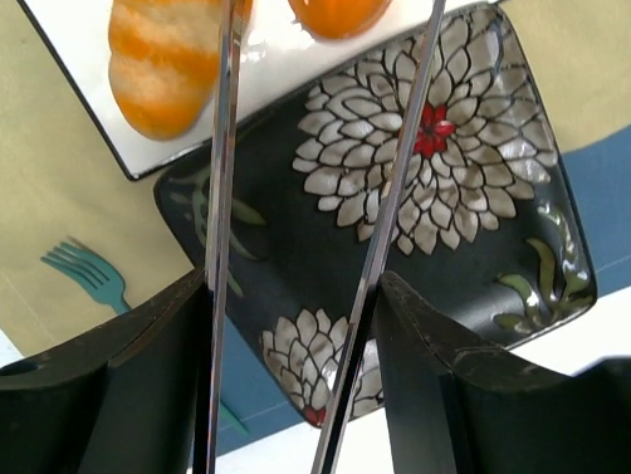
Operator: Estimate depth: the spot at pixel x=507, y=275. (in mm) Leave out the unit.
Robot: 291
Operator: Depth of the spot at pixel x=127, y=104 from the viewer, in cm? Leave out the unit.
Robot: 21.8
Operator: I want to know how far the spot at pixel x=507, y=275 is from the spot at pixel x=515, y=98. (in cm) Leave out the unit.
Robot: 10.4
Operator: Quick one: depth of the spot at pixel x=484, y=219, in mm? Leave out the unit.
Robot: 278
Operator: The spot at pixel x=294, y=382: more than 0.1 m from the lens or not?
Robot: Yes
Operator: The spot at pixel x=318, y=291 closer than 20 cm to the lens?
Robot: No
